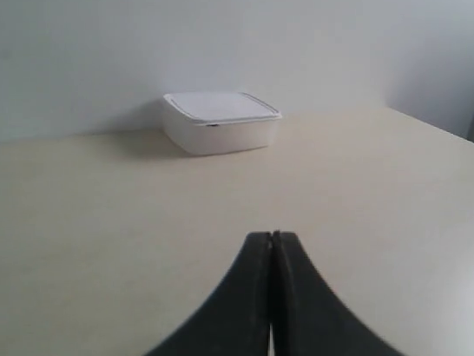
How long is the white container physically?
19.4 cm

